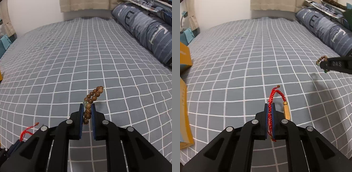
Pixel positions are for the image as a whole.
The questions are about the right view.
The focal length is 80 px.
- Would you say the spot at pixel (264, 33) is behind the spot at pixel (270, 56), depth-wise, from the camera's view? Yes or no?
- yes
- Find the distance between the spot at pixel (297, 66) and the camera. Report lengths in millimeters. No need to be exact.
- roughly 262 mm
- What depth would a depth sensor at the camera report for the grey checked bedsheet seen at (243, 66) (millimeters)? No need to be exact.
- roughly 262 mm
- In three-dimensional space, how far apart are the grey checked bedsheet seen at (243, 66) and the spot at pixel (297, 66) (millimeters)? No need to be exact.
- roughly 185 mm
- Okay, the spot at pixel (257, 156) versus the spot at pixel (292, 70): which one's closer to the camera?
- the spot at pixel (257, 156)
- Guess how far the spot at pixel (208, 68) is from the lens. Report lengths in millimeters. No need to be exact.
- roughly 267 mm
- Report the depth value at the spot at pixel (301, 40). Report lengths in millimeters. No need to be exact.
- roughly 456 mm
